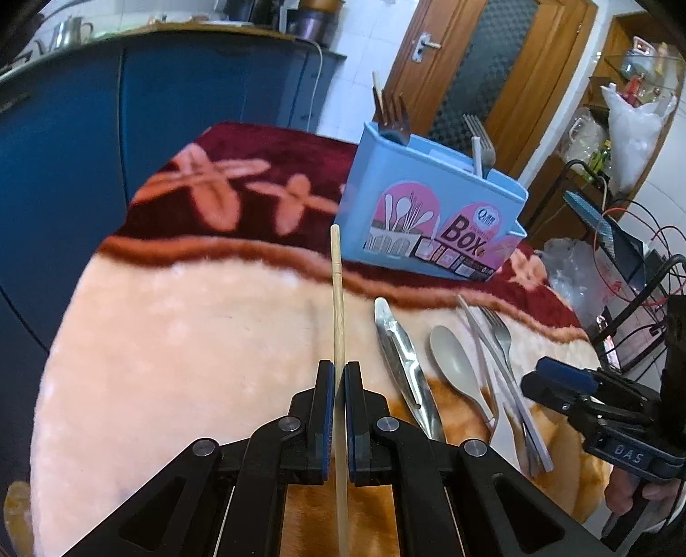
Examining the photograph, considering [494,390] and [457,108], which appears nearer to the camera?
[494,390]

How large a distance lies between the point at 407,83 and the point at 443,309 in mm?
1348

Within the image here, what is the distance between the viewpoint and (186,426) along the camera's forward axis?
4.31 inches

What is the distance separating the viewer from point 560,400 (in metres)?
0.121

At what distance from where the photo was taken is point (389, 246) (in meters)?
0.230

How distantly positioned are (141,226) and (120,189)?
47.0 cm

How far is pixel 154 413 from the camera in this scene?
0.352ft

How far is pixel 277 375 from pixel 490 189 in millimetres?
204

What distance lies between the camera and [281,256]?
0.211m

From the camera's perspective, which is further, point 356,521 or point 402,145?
point 402,145

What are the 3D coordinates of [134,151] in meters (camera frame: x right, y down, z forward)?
(-0.469, -0.300, 0.452)

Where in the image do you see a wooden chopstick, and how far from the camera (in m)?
[337,299], 0.141 m

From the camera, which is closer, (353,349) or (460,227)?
(353,349)

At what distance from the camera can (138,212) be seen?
8.00 inches

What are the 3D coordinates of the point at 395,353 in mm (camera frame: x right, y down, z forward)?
(34, 48, 173)

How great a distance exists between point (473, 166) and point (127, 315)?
1.037ft

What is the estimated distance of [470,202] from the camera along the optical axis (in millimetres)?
201

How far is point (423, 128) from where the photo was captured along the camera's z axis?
125.1 centimetres
